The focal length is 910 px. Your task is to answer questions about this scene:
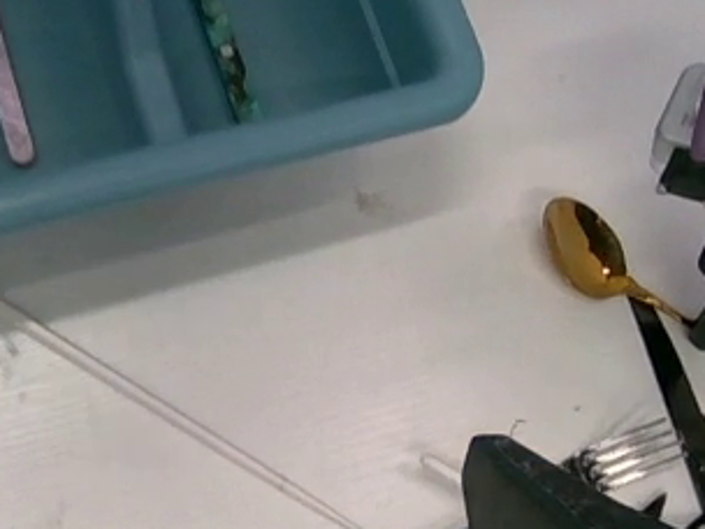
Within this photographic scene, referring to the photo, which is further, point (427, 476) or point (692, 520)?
point (692, 520)

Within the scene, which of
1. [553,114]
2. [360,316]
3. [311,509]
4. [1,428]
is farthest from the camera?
[553,114]

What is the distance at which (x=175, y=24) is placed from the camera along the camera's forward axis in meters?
0.467

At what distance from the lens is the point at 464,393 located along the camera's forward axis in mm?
462

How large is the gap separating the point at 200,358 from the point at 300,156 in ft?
0.374

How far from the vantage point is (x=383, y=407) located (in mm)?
449

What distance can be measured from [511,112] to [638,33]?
100 millimetres

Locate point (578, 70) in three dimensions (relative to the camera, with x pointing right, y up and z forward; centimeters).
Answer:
(12.6, 10.8, 53.8)

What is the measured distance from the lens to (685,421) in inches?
19.28

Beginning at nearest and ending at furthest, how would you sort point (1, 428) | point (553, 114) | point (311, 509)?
point (1, 428)
point (311, 509)
point (553, 114)

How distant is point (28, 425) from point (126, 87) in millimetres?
161

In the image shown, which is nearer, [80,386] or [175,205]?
[80,386]

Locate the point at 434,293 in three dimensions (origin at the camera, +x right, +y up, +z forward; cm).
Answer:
(4.1, -1.6, 47.4)

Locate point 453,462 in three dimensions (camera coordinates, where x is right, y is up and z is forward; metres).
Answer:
(0.049, -0.098, 0.450)

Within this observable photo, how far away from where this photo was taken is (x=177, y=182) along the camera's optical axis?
1.184 feet

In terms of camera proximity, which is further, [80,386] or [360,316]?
[360,316]

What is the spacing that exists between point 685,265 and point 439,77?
20.2 centimetres

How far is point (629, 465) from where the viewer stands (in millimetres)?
475

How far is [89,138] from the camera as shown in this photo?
0.437 metres

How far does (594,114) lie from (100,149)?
275mm

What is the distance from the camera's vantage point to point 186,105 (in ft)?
1.492

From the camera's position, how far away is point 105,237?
43.6cm

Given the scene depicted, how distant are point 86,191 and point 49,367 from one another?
107mm
